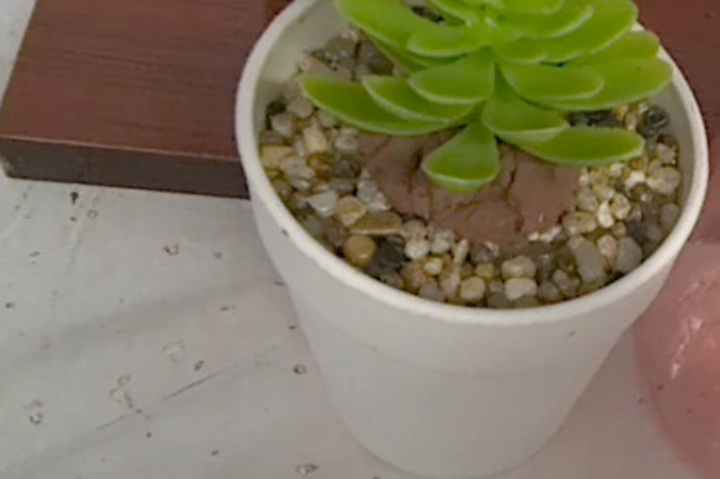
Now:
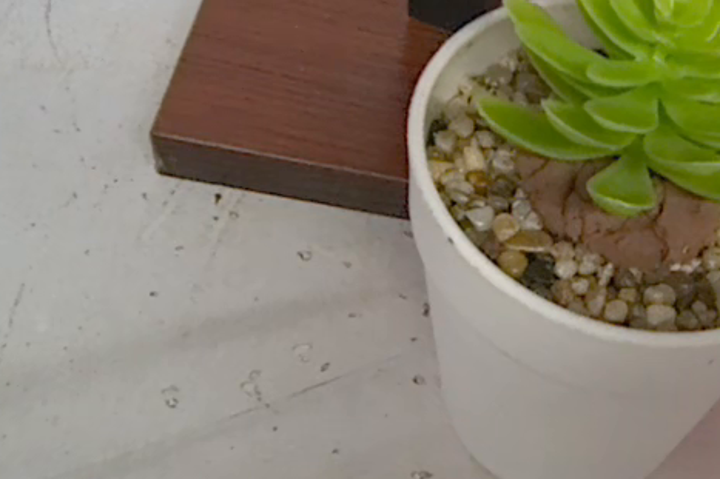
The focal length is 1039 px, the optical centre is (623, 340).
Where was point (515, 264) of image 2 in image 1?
[362, 249]
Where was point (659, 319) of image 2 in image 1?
[518, 294]
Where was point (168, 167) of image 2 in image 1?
[17, 169]
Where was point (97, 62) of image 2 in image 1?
out of view
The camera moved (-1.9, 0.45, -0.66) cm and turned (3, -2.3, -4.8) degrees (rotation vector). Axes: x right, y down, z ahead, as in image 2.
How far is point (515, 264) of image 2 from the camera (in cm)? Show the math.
Same point in image 1: (362, 249)
Lens distortion: small
Corrected for the turn = (362, 249) rotated by (-3, 2.3, 4.8) degrees = (413, 285)
Disparity in x = 413 − 515 = -102 px
Pixels from centre = 413 − 623 = -210 px
Depth = (focal length × move right − pixels from centre × move ahead) / disparity = (1039 × (-1.9) − (-210) × (-0.66)) / (-102) = (-1974.1 − 138.6) / (-102) = -2112.7 / (-102) = 20.7 cm
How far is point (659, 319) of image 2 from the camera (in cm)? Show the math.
Same point in image 1: (518, 294)
Lens distortion: small
Corrected for the turn = (518, 294) rotated by (-3, 2.3, 4.8) degrees = (562, 342)
Disparity in x = 562 − 659 = -97 px
Pixels from centre = 562 − 623 = -61 px
Depth = (focal length × move right − pixels from centre × move ahead) / disparity = (1039 × (-1.9) − (-61) × (-0.66)) / (-97) = (-1974.1 − 40.26) / (-97) = -2014.36 / (-97) = 20.8 cm
